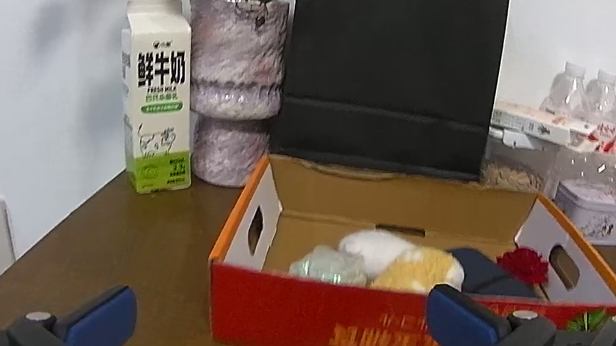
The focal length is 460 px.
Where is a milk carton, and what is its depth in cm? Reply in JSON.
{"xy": [156, 35], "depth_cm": 50.0}
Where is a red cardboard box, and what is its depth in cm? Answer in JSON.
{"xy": [295, 206], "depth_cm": 52.7}
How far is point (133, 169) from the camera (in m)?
0.551
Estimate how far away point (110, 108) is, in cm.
71.6
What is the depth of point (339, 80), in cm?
53.6
